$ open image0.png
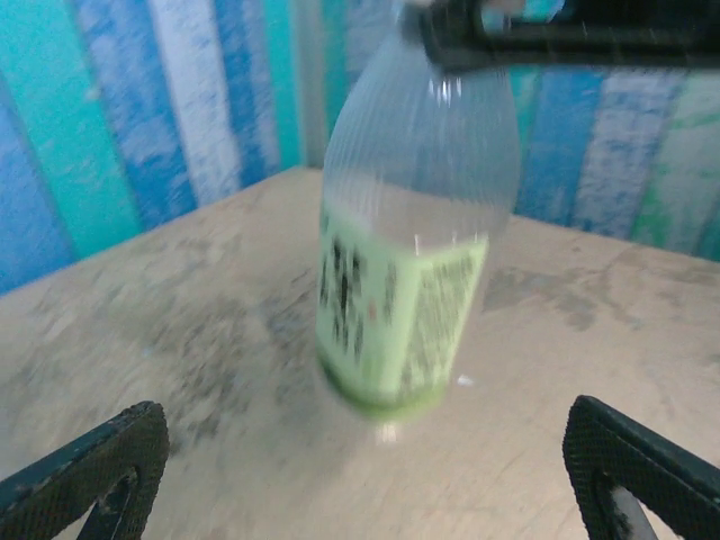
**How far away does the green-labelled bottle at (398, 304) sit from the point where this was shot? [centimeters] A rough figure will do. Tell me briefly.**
The depth is 15 centimeters.

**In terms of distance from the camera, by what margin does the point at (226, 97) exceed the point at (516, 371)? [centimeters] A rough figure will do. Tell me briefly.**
The point at (226, 97) sits 30 centimeters further back.

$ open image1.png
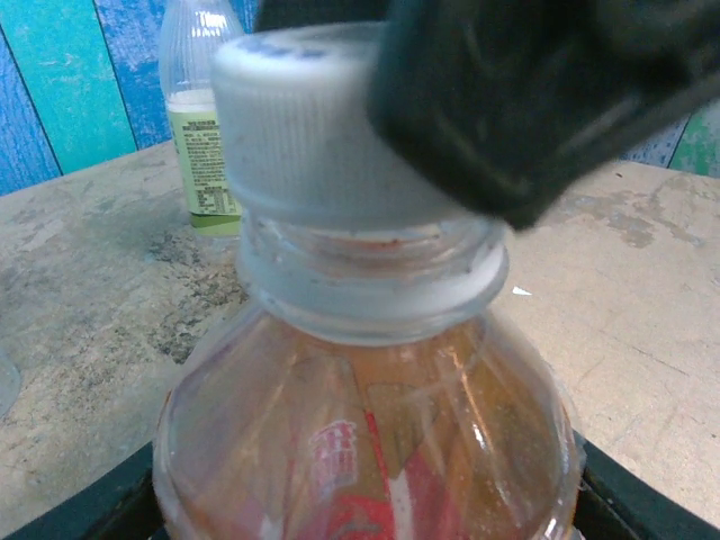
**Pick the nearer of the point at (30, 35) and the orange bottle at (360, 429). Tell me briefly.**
Pretty sure it's the orange bottle at (360, 429).

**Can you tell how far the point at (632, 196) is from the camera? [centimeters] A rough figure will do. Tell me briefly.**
The camera is 46 centimeters from the point at (632, 196).

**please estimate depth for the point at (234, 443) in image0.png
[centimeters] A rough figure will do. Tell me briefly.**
About 31 centimeters from the camera.

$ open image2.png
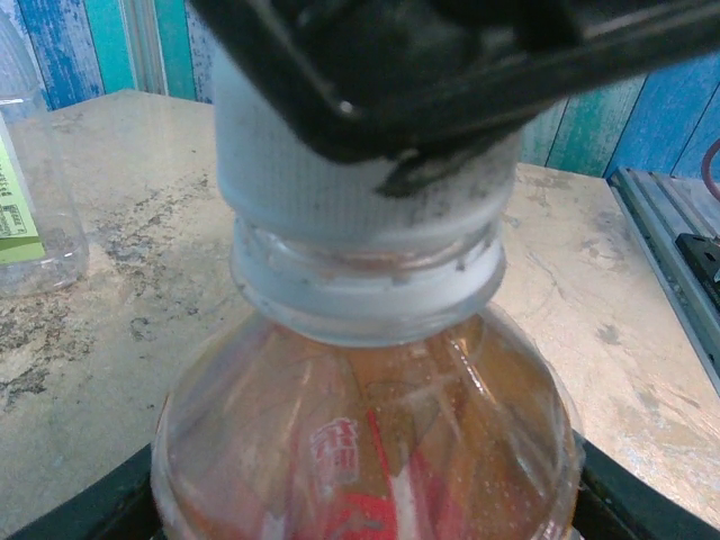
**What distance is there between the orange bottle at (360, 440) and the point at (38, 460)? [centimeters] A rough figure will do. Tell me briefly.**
20 centimeters

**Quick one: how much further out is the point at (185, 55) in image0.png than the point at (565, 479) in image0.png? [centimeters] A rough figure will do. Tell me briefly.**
31 centimeters.

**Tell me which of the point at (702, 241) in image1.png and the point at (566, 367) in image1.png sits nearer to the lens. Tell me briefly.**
The point at (566, 367) in image1.png is the nearer one.

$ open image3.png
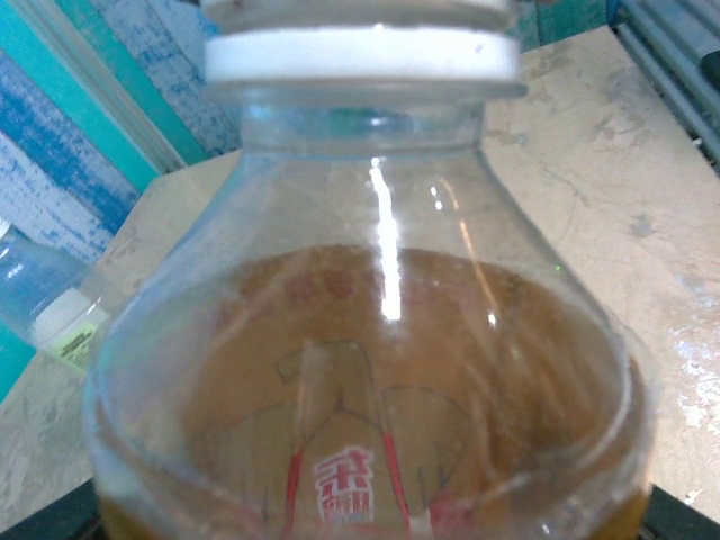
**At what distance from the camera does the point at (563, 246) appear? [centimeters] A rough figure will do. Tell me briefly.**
About 33 centimeters from the camera.

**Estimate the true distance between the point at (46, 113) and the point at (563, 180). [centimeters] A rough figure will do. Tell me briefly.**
It's about 68 centimeters.

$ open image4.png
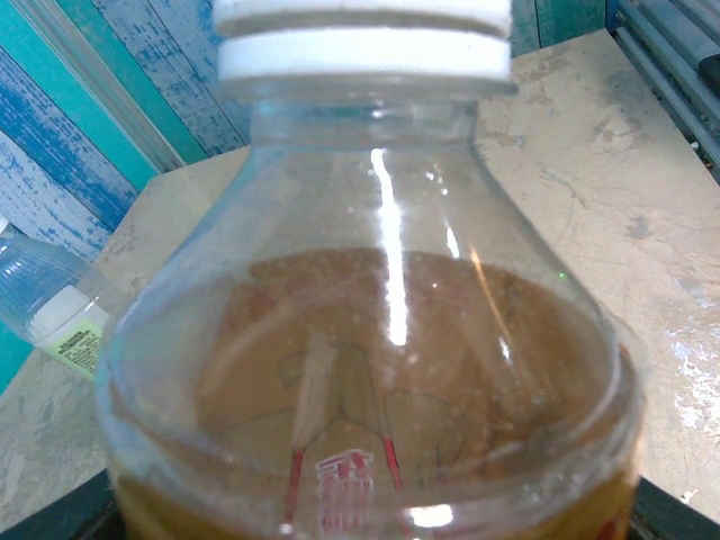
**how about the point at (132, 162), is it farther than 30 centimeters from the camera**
Yes.

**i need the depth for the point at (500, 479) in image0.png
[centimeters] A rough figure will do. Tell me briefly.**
It's 29 centimeters away.

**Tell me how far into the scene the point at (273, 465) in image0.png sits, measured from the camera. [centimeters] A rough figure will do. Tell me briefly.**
Close to 30 centimeters.

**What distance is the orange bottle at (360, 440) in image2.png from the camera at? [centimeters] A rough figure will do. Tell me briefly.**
Roughly 7 centimeters.

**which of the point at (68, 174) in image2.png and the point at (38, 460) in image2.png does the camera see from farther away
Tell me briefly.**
The point at (68, 174) in image2.png is further.

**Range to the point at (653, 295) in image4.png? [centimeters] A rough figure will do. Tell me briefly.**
The depth is 28 centimeters.

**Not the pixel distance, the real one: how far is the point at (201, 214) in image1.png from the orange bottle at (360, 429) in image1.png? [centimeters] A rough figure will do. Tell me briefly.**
It comes to 28 centimeters.

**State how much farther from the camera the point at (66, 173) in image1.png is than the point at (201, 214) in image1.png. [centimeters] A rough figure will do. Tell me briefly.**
About 18 centimeters further away.

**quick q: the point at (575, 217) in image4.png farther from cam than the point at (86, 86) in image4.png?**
No.

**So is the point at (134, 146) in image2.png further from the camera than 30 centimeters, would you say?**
Yes.

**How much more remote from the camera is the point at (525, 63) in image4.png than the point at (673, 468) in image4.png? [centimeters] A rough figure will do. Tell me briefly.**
Looks like 31 centimeters.

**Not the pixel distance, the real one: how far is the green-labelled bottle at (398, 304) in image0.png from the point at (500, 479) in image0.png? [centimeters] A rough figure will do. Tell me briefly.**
Estimated: 20 centimeters.

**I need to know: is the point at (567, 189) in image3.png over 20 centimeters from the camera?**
Yes.

